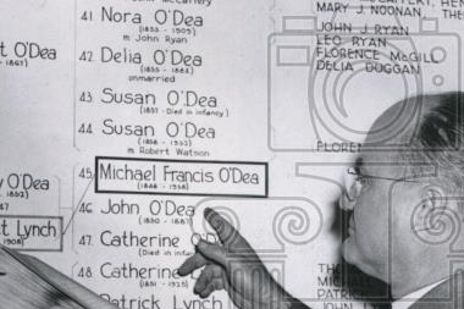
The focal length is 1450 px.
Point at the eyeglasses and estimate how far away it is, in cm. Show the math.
Location: (365, 181)
Opposite edges: (343, 187), (415, 176)
Apparent span = √((415 - 343)² + (187 - 176)²) = 73 px
True span ≈ 9.0 cm
Distance from the camera = focal length × true span / apparent span = 1450 × 9.0 / 73 = 178.8 cm
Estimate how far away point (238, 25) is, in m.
1.798
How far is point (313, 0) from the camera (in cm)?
180.2
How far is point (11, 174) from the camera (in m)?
1.772
